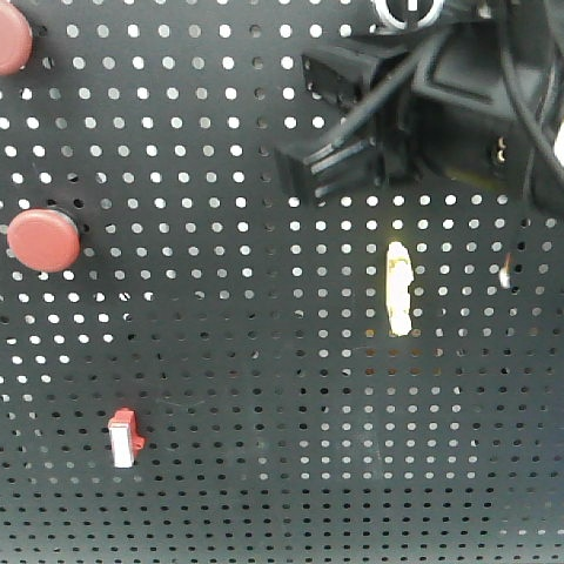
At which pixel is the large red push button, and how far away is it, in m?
(46, 241), 0.329 m
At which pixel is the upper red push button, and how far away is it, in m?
(1, 33), 0.281 m
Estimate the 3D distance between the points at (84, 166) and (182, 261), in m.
0.08
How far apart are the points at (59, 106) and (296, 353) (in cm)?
20.7
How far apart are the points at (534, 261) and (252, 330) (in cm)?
19.0
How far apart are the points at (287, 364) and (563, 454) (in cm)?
22.1
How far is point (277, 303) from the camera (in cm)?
38.0
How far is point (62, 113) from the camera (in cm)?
32.2
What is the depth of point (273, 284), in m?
0.37
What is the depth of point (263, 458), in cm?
43.5
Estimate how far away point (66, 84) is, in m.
0.31
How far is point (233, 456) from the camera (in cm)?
43.6
